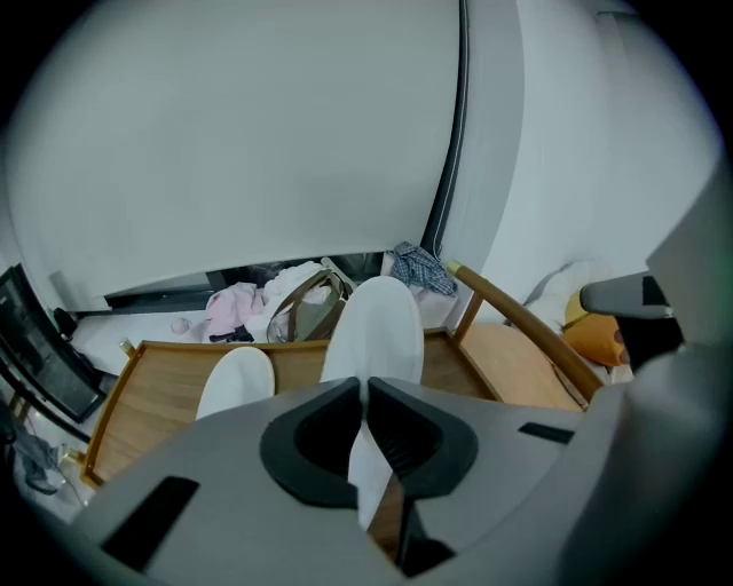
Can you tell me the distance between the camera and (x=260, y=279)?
2.490ft

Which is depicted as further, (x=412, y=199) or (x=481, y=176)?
(x=412, y=199)

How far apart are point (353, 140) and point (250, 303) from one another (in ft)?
2.144

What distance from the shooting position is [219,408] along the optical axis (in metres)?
0.155

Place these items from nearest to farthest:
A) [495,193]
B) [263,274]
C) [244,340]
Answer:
[495,193] < [244,340] < [263,274]

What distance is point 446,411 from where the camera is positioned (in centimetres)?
6.1

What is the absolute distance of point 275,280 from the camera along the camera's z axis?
1.793 ft

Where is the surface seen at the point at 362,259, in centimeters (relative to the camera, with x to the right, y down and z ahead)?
(0.3, -20.3, 96.2)

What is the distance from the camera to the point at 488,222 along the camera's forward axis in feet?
1.407

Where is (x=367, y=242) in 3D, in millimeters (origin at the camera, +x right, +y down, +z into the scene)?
(20, -207, 652)

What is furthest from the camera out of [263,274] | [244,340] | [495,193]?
[263,274]

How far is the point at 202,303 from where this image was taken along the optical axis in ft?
2.076

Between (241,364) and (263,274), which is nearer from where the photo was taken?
(241,364)

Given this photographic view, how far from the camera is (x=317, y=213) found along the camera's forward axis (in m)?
0.524

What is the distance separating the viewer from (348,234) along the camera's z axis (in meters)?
0.607

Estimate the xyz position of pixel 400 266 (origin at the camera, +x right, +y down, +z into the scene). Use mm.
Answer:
(139, -105, 610)

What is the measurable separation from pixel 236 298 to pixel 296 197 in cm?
41.5

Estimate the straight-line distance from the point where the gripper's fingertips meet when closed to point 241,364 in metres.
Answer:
0.210

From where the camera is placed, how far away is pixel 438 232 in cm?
64.1

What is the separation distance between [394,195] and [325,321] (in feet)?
1.606

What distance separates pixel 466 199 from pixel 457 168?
12.9 cm

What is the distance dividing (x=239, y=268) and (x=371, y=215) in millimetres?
613

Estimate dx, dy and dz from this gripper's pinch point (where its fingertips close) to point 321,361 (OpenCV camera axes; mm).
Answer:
(-72, 51, 146)

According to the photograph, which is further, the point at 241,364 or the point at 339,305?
the point at 339,305

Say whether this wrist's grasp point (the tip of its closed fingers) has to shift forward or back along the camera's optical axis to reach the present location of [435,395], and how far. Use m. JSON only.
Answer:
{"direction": "back", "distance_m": 0.034}

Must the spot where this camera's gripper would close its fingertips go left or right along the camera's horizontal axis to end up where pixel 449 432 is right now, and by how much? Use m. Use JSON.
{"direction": "right", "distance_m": 0.023}

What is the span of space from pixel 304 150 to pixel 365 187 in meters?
0.222
